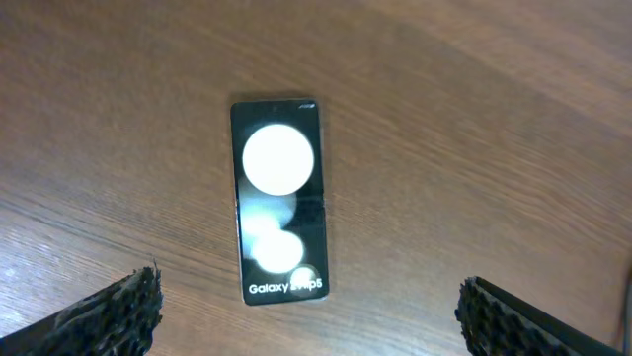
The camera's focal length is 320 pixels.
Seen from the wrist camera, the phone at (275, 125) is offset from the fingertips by 34 millimetres to the left.
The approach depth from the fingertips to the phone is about 187 millimetres.
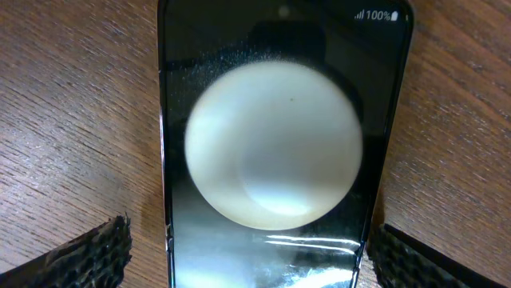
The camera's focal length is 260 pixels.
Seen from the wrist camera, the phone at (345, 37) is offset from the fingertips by 28 millimetres to the right.
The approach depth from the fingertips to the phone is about 15 millimetres.
